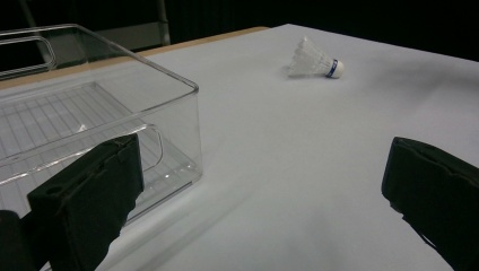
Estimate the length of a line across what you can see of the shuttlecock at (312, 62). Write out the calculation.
Physical span ~ 7.5 cm
Edge pixels: (295, 54), (338, 76)
Apparent span = sqrt((338 - 295)**2 + (76 - 54)**2) = 48 px
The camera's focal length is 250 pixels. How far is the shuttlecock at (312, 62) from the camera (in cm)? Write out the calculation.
Distance from the camera = focal length * physical span / apparent span = 250 * 7.5 / 48 = 39.1 cm
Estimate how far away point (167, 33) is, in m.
1.762
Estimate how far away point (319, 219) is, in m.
0.172
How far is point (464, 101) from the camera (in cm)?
33.3
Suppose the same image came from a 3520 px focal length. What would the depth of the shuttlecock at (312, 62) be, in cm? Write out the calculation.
Distance from the camera = focal length * physical span / apparent span = 3520 * 7.5 / 48 = 550.0 cm
